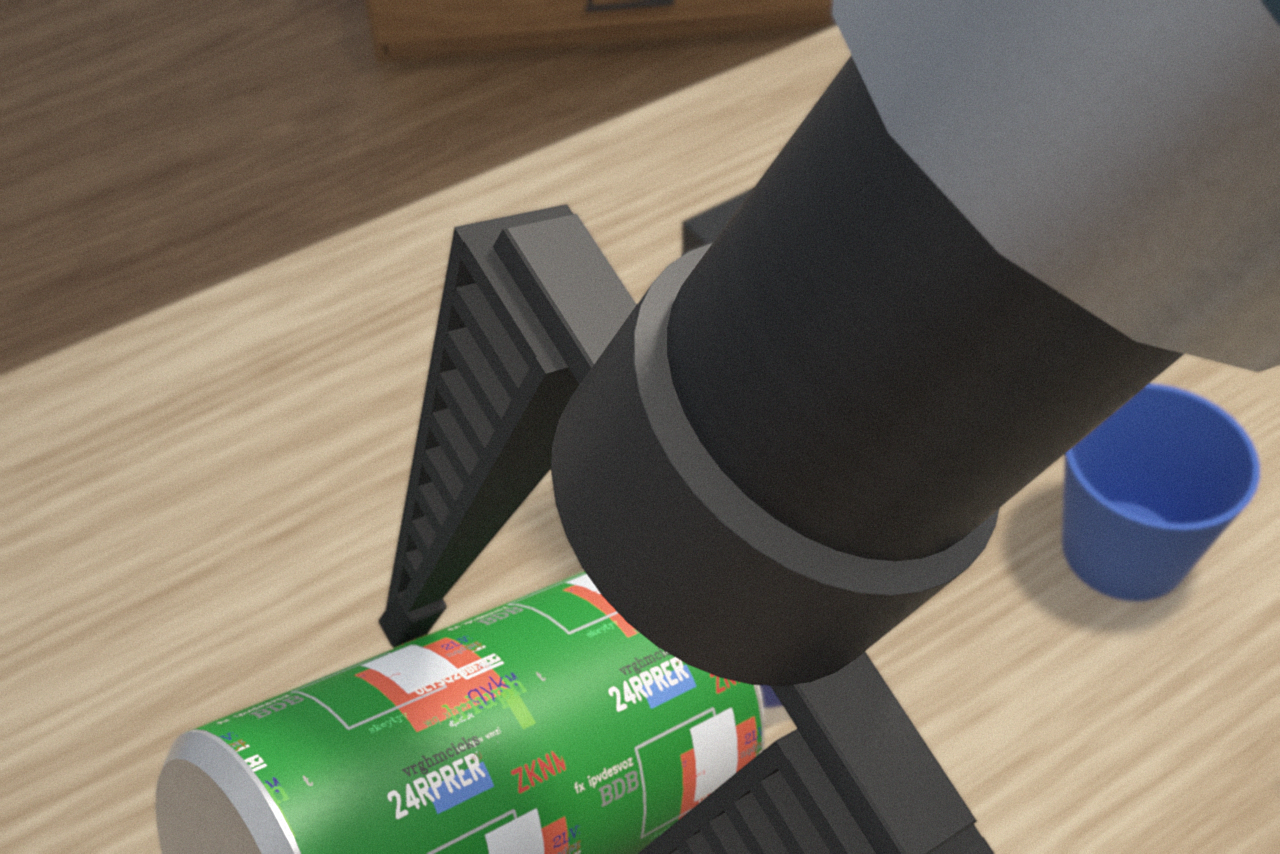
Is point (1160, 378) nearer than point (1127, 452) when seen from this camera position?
No

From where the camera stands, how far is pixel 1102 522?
686 mm

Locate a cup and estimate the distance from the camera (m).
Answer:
(1154,479), 0.750 m

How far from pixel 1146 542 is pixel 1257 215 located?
0.570m

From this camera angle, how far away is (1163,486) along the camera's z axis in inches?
29.49

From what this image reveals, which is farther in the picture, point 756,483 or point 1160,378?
point 1160,378

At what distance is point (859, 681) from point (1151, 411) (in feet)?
1.755

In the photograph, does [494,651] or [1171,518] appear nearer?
[494,651]

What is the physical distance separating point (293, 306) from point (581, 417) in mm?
677

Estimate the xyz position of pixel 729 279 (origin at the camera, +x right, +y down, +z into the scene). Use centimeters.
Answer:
(1.2, -1.9, 19.7)

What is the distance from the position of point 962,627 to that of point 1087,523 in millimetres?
78

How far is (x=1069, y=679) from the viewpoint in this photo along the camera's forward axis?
70.3 centimetres

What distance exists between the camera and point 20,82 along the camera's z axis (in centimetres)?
254.6

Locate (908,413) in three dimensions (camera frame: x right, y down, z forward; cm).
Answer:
(3.2, -0.2, 18.3)

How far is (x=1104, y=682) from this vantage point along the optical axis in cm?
70.2

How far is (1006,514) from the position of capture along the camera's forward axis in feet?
2.514

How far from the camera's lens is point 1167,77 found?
0.438 feet

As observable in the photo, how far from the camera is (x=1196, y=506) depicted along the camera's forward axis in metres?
0.735
